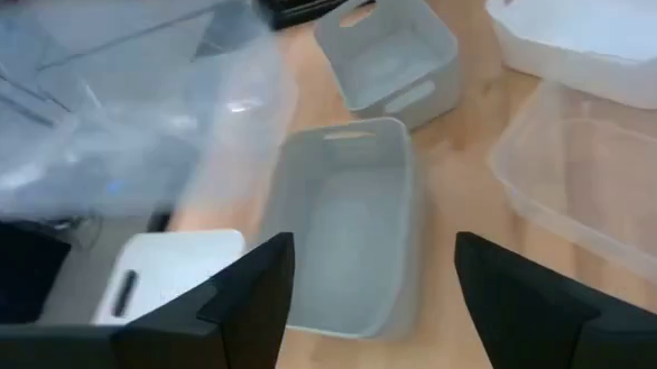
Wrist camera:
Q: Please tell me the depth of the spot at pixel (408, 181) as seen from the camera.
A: around 32.9 centimetres
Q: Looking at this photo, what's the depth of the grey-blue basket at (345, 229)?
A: around 41.2 centimetres
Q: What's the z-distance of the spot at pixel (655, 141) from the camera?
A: around 31.7 centimetres
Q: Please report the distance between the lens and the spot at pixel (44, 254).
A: around 212.8 centimetres
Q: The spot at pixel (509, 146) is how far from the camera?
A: around 37.9 centimetres
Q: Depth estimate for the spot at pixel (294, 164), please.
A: around 40.0 centimetres
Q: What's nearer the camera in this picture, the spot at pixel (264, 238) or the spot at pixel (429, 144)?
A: the spot at pixel (264, 238)
